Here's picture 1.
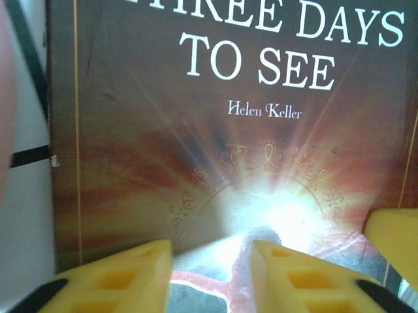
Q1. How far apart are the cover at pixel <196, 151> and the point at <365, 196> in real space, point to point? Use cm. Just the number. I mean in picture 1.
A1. 8.4

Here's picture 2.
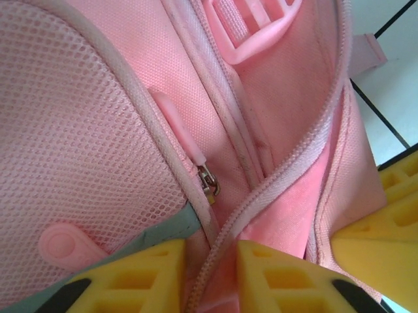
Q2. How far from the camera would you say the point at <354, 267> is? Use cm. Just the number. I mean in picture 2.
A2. 9.4

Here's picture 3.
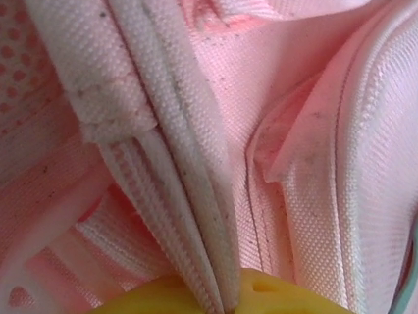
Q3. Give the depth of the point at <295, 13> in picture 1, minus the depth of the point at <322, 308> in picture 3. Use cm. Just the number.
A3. 2.3

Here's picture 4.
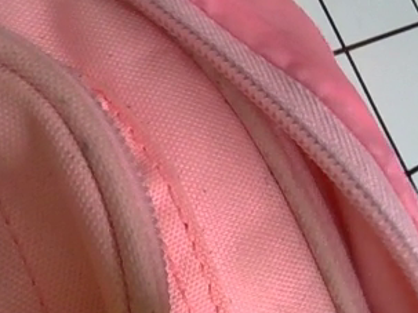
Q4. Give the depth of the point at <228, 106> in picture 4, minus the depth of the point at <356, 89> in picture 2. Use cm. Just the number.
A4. -9.5

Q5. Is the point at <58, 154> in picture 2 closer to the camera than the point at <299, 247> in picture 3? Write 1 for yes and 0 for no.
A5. 1

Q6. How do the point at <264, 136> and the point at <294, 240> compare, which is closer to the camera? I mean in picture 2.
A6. point at <294, 240>

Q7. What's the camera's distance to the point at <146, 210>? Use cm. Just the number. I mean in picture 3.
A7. 7.1

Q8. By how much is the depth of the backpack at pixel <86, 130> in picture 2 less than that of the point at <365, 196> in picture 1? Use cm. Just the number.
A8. 3.7

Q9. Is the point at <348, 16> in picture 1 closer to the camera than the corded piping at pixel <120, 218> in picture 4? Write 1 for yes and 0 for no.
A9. 0

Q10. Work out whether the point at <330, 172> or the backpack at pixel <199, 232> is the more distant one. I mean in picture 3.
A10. point at <330, 172>

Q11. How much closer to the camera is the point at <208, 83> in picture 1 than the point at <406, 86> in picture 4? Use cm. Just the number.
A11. 34.5

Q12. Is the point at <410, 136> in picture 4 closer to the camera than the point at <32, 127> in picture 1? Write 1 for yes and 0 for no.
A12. 0

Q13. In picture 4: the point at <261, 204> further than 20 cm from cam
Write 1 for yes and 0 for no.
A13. 0

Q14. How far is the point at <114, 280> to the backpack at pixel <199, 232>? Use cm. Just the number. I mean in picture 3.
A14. 3.3

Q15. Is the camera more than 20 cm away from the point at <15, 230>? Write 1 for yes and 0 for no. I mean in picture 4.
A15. 0

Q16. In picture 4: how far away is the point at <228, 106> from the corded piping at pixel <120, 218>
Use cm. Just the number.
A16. 3.6

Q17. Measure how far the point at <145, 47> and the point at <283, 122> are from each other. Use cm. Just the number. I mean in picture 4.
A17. 2.8

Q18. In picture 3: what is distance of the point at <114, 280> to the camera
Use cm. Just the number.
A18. 9.5

